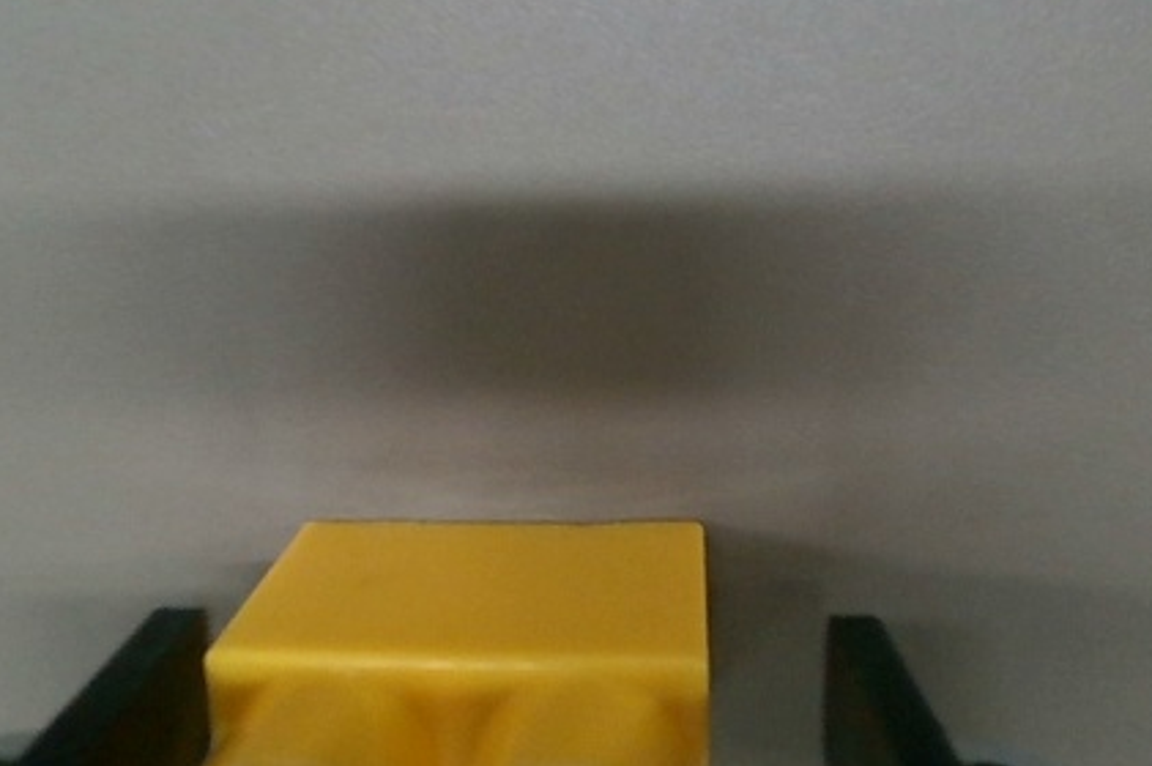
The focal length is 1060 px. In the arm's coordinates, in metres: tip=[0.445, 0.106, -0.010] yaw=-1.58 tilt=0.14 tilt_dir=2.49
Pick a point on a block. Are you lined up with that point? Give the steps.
Block: pixel (472, 597)
Going straight down, the gripper lands at: (522, 636)
Offset right in the image ≈ -0.004 m
Offset up in the image ≈ 0.017 m
Image right, in the arm's axes = (cos(yaw), sin(yaw)) = (cos(-1.58), sin(-1.58)) = (-0.009, -1.000)
Image up, in the arm's axes = (-sin(yaw), cos(yaw)) = (1.000, -0.009)
Move = offset right * image right + offset up * image up = -0.004 * (-0.009, -1.000) + 0.017 * (1.000, -0.009) = (0.017, 0.004) m
New position = tip + move = (0.445, 0.106) + (0.017, 0.004) = (0.462, 0.110) m
Length of the move = sqrt(0.017^2 + 0.004^2) = 0.017 m
Lined up (within 0.02 m)? 0.017 < 0.02, so yes
